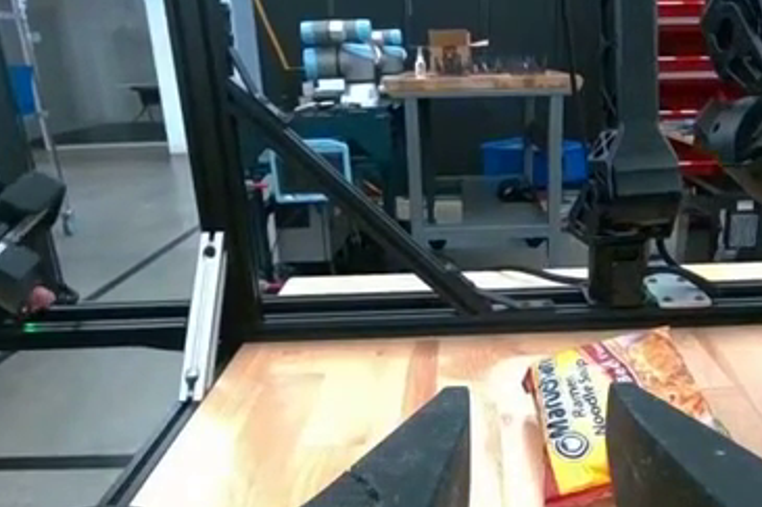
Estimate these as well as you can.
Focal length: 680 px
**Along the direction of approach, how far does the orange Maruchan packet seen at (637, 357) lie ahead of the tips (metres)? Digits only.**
0.316

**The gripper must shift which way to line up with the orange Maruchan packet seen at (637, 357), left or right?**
right

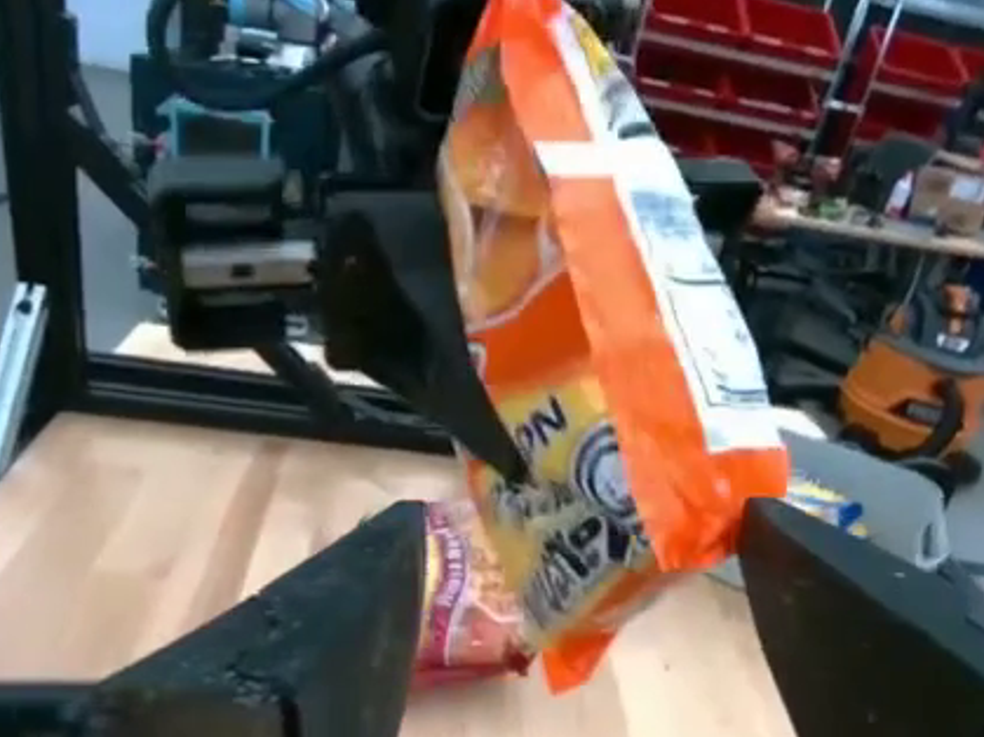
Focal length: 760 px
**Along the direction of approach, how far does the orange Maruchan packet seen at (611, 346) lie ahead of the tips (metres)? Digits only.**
0.030

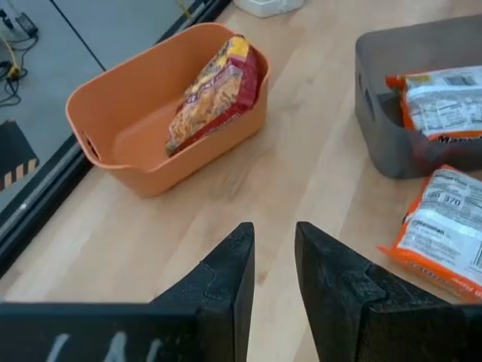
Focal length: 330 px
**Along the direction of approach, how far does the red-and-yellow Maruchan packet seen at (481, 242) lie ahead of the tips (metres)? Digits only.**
0.119

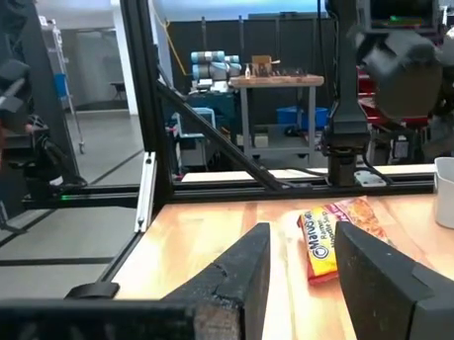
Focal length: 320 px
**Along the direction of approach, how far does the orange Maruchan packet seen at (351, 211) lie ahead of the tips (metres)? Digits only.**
0.314

